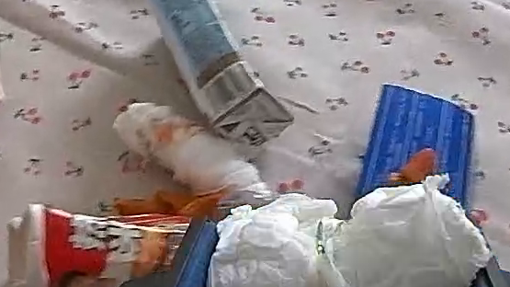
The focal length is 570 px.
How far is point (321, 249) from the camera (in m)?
0.106
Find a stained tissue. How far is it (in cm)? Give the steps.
Position in the image: (176, 143)
Endpoints: (177, 182), (209, 131)
Apparent size = √((209 − 177)² + (182 − 131)²) = 60 px
True size ≈ 3.2 cm
Depth = focal length × true size / apparent size = 570 × 3.2 / 60 = 30.4 cm
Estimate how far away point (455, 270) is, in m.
0.100
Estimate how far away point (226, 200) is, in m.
0.274
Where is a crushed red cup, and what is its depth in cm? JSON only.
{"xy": [80, 259], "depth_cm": 19.4}
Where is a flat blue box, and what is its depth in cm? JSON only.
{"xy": [415, 133], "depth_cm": 29.6}
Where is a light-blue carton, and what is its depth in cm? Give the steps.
Position in the image: (209, 51)
Endpoints: (182, 77), (237, 42)
Apparent size = √((237 − 182)² + (77 − 42)²) = 65 px
True size ≈ 3.6 cm
Depth = focal length × true size / apparent size = 570 × 3.6 / 65 = 31.6 cm
